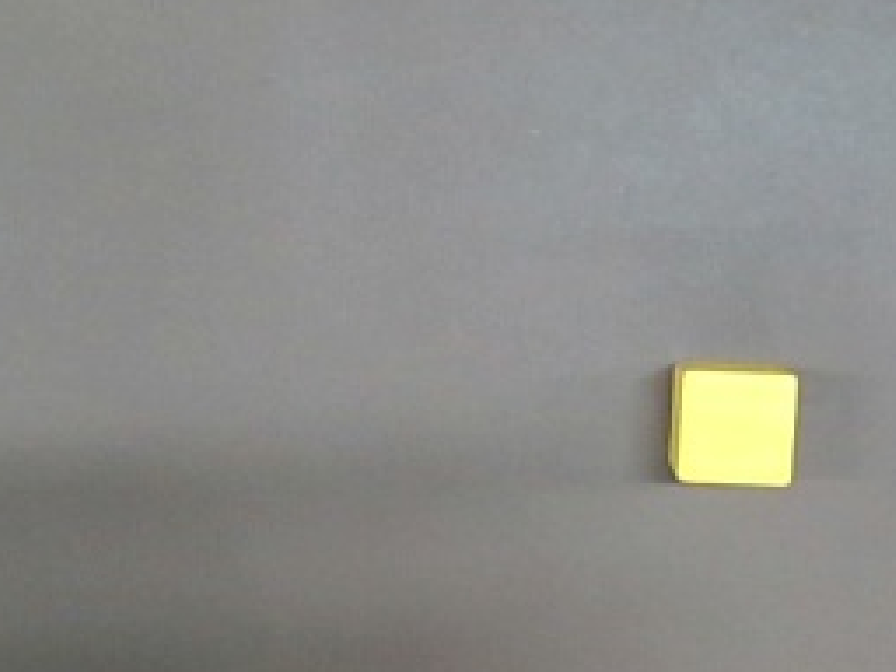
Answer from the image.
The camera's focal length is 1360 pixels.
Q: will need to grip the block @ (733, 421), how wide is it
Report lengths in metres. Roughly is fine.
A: 0.06 m
